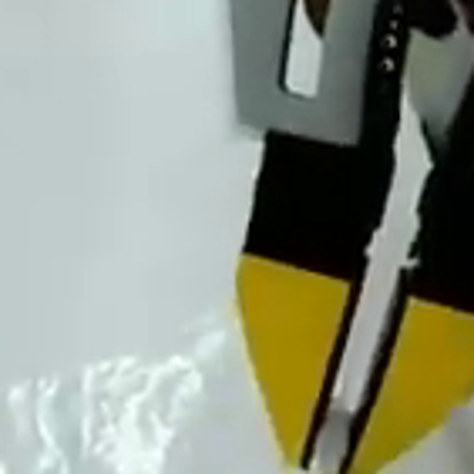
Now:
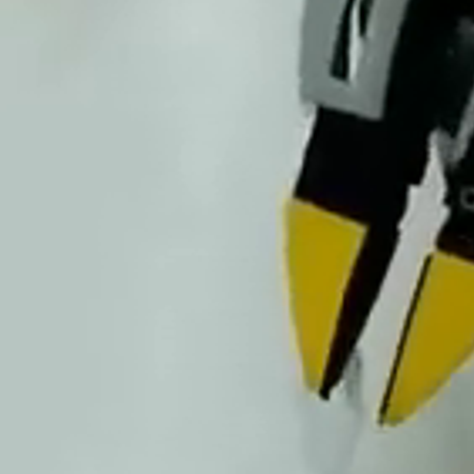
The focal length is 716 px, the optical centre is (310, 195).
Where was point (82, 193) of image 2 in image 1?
[35, 163]
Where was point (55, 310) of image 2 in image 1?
[8, 291]
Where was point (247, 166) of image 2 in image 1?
[210, 131]
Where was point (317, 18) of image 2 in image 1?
moved
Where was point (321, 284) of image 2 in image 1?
moved
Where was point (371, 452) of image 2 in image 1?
hidden
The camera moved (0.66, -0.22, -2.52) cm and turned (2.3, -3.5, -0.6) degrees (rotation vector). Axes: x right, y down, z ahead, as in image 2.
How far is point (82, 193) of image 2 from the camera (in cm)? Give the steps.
In image 1: (35, 163)
Lens distortion: too large to triangulate
Estimated depth ≈ 40.7 cm
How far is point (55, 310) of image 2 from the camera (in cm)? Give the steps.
In image 1: (8, 291)
Lens distortion: too large to triangulate
Estimated depth ≈ 34.1 cm
